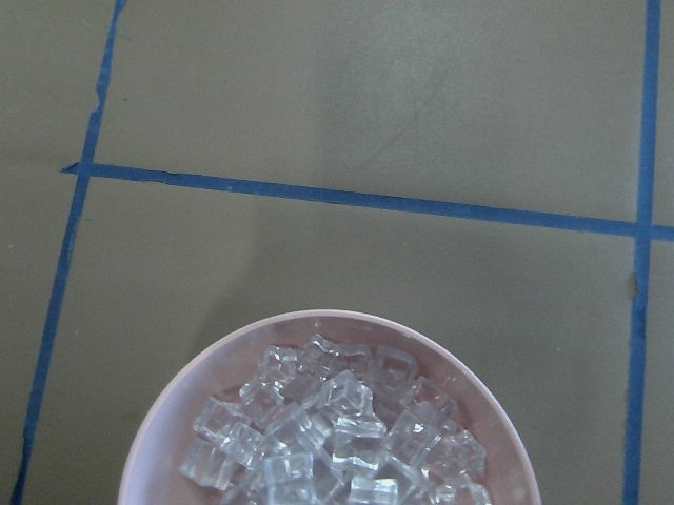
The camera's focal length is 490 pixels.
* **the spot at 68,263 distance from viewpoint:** 14.3 inches
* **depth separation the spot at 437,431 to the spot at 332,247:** 3.0 inches
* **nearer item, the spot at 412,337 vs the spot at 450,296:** the spot at 412,337
